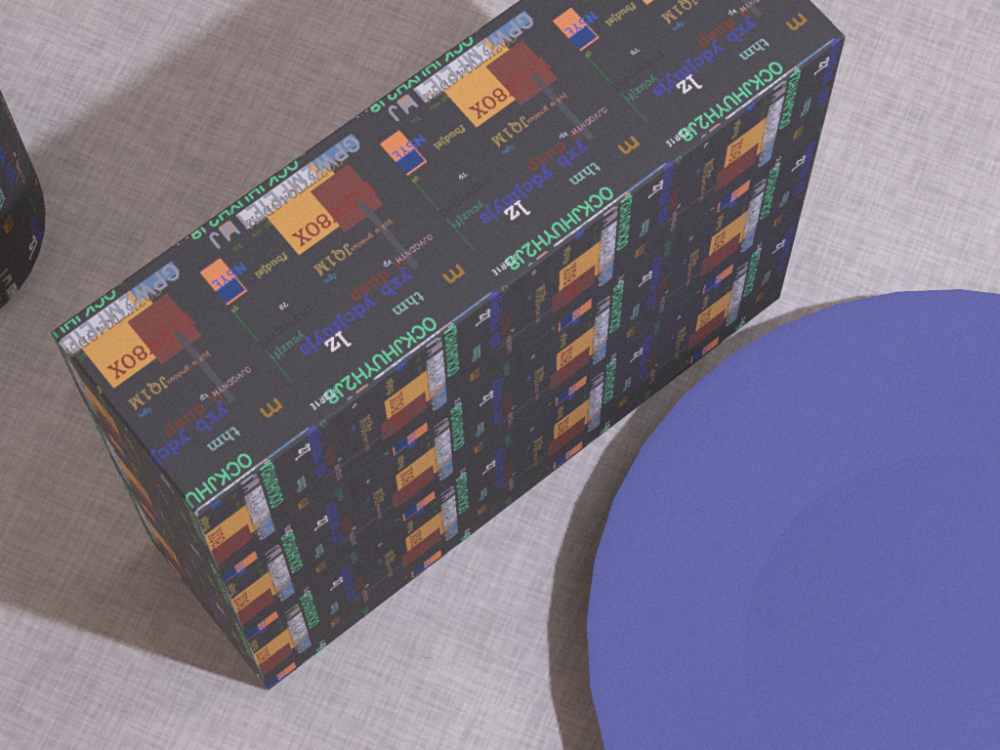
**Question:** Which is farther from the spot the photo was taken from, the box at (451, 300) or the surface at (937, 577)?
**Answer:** the surface at (937, 577)

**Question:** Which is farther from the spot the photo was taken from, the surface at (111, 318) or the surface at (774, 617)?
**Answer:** the surface at (774, 617)

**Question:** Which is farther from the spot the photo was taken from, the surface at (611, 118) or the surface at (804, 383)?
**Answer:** the surface at (804, 383)

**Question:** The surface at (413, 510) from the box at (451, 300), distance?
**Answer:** 10.8 centimetres

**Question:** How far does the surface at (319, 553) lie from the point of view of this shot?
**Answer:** 63.4 centimetres

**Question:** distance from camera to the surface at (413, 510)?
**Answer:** 66.1 centimetres

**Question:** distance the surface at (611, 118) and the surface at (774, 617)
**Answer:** 18.9 centimetres

